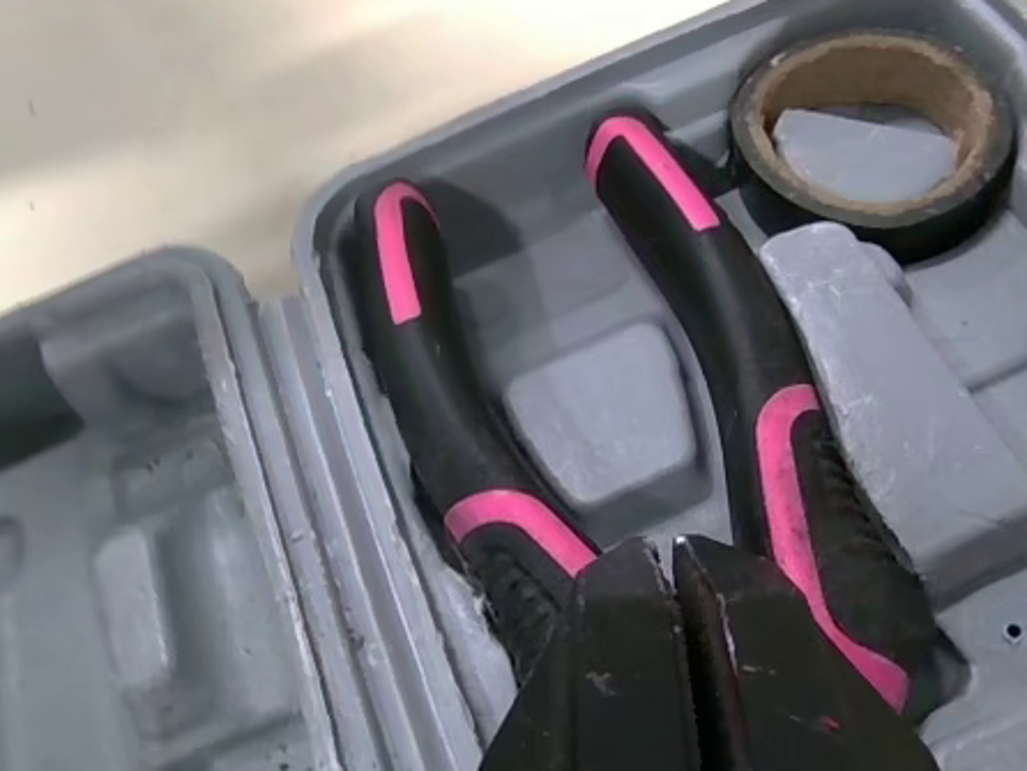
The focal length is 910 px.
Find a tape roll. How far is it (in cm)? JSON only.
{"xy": [866, 67], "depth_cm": 14.9}
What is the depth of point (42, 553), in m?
0.143
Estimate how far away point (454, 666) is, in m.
0.112
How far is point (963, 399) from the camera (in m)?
0.117
